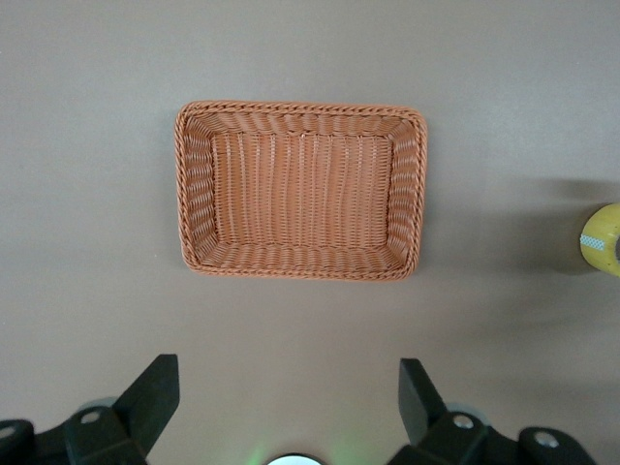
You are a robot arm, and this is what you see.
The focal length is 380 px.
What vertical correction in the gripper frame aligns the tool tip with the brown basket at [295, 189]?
9.8 cm up
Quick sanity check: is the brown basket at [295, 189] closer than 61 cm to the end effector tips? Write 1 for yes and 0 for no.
1
